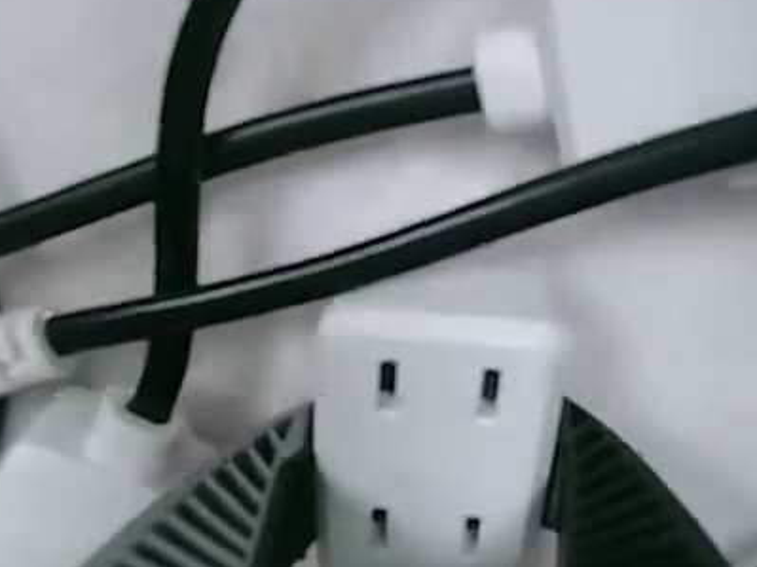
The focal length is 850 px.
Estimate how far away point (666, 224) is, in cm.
11.5
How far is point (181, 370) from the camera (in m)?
0.111
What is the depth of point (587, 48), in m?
0.089
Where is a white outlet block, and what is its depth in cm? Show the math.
Location: (433, 475)
Opposite edges: (318, 461), (547, 474)
Size in pixels = √((547 - 318)² + (474 - 461)²) = 229 px
Real size ≈ 2.8 cm
Depth = focal length × real size / size in pixels = 850 × 2.8 / 229 = 10.4 cm
